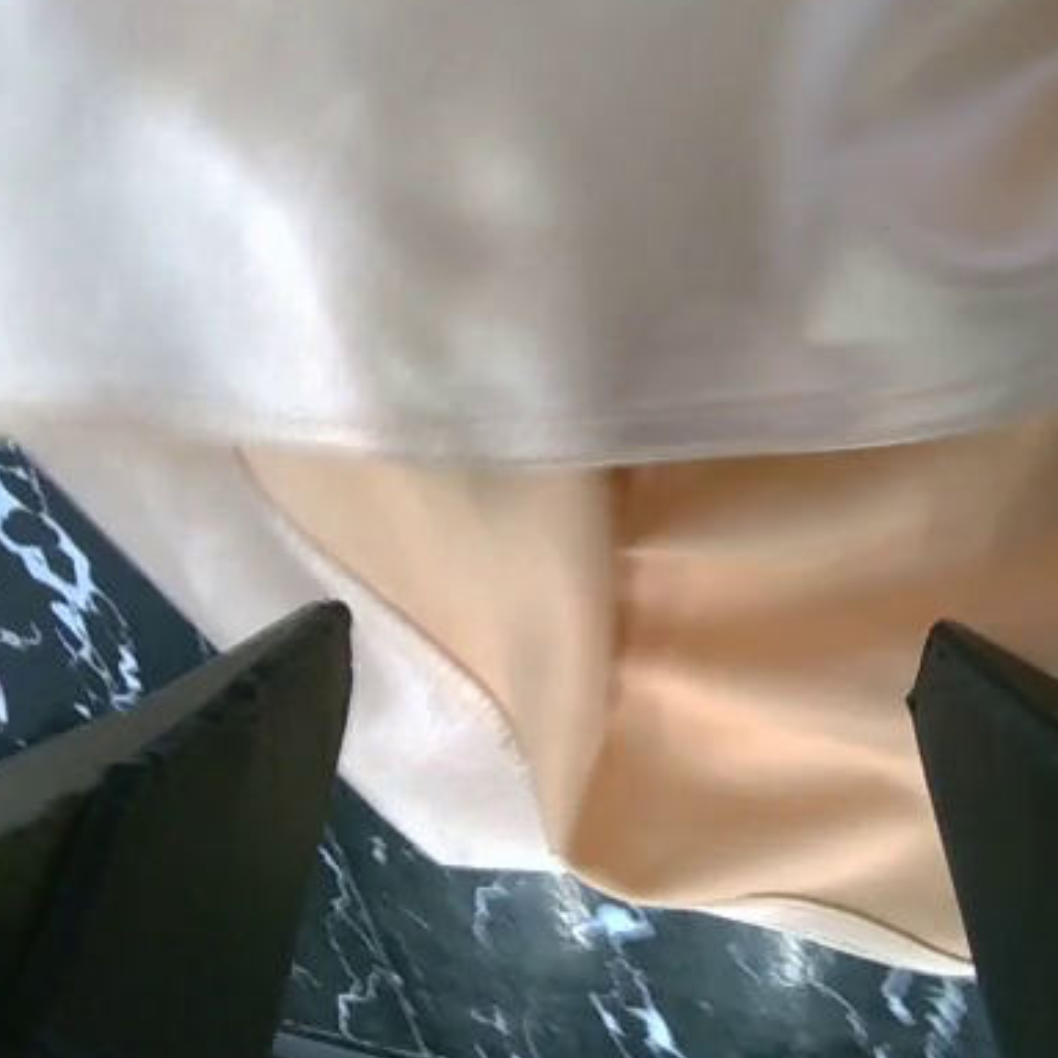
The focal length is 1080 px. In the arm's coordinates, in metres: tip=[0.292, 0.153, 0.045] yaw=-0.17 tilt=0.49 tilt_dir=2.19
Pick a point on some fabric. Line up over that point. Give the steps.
Fabric: pixel (665, 263)
Going straight down, the gripper lands at: (686, 543)
Gap right in the picture ≈ -0.002 m
Gap up in the picture ≈ 0.047 m
Picture right, in the arm's axes = (cos(yaw), sin(yaw)) = (cos(-0.17), sin(-0.17)) = (0.986, -0.169)
Picture up, in the arm's axes = (-sin(yaw), cos(yaw)) = (0.169, 0.986)
Move = gap right × picture right + gap up × picture up = -0.002 × (0.986, -0.169) + 0.047 × (0.169, 0.986) = (0.006, 0.047) m
Target = tip + move = (0.292, 0.153) + (0.006, 0.047) = (0.298, 0.200) m
Length of the move = √(0.006² + 0.047²) = 0.047 m
Lined up to begin with (within 0.02 m)? 0.047 ≥ 0.02, so no
